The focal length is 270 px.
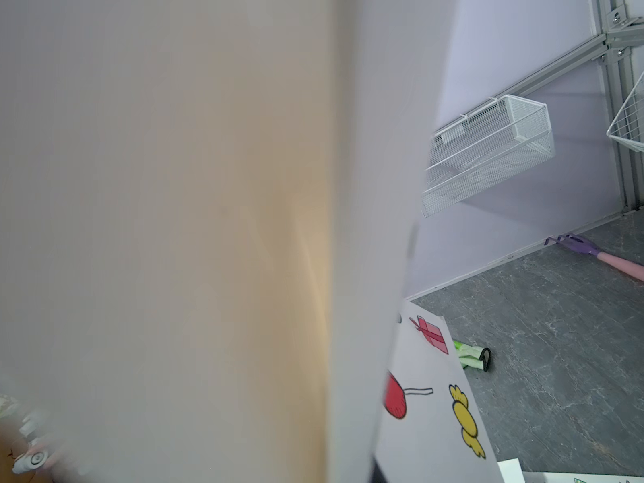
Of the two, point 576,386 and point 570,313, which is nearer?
point 576,386

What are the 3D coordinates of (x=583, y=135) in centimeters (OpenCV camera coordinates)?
(60.8, -23.0, 61.0)

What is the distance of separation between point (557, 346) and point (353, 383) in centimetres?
65.6

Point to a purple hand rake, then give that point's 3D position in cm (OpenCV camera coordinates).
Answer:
[606, 260], at (62.3, 3.8, 57.9)

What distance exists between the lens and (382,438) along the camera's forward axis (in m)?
0.072

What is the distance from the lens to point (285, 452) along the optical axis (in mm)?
65

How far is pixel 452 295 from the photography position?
766 millimetres

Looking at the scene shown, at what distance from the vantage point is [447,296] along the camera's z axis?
30.33 inches

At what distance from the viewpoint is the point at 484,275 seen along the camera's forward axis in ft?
2.458

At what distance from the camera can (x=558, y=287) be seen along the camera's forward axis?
0.610m

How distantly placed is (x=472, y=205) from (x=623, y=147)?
1.074 ft

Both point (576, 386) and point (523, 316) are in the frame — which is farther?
point (523, 316)

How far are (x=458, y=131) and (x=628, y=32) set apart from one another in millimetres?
308

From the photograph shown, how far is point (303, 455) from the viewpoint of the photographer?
6.7 centimetres

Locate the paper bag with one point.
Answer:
[146,209]

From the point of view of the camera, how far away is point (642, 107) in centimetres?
53.0

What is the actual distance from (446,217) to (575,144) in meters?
0.317

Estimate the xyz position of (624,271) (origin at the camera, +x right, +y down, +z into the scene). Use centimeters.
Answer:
(62.6, 5.8, 54.8)

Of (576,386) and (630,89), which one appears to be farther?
(630,89)
